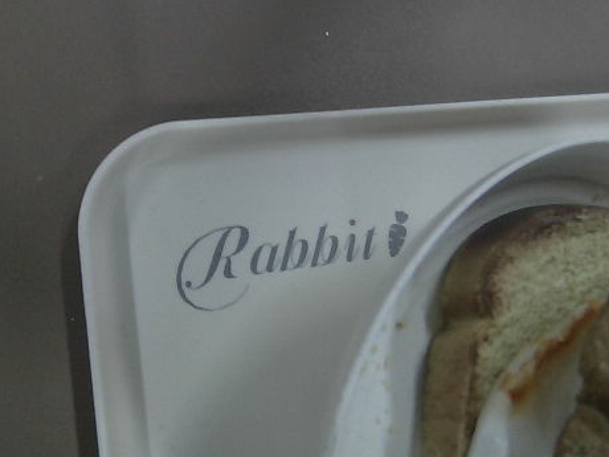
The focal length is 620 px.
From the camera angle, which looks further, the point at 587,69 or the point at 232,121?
the point at 587,69

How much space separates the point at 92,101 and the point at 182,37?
40 mm

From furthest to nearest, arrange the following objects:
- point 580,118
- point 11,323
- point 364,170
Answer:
1. point 580,118
2. point 364,170
3. point 11,323

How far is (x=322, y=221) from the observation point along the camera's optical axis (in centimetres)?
22.9

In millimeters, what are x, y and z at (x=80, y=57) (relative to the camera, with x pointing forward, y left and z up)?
(206, 77, 59)

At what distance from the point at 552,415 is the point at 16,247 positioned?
0.542ft

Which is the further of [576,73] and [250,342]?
[576,73]

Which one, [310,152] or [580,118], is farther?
[580,118]

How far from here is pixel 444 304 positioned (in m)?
0.18

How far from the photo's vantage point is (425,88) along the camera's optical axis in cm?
24.8

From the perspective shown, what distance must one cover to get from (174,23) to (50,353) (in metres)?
0.12

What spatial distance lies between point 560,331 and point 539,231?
2.9 centimetres

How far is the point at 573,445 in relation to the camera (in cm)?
15.4

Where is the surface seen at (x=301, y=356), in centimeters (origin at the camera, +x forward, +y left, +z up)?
(22.4, 0.1, -4.6)

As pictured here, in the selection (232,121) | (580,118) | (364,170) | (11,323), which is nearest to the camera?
(11,323)

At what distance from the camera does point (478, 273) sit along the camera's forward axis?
175 millimetres

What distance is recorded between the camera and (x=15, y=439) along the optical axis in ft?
0.64

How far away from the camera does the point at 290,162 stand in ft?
0.74

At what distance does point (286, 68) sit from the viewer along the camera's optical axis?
230 millimetres

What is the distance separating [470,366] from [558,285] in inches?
1.34

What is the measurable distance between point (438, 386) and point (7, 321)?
13.5cm

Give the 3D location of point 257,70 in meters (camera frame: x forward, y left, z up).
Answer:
(0.226, 0.017, 0.059)

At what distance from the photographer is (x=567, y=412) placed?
6.34 inches
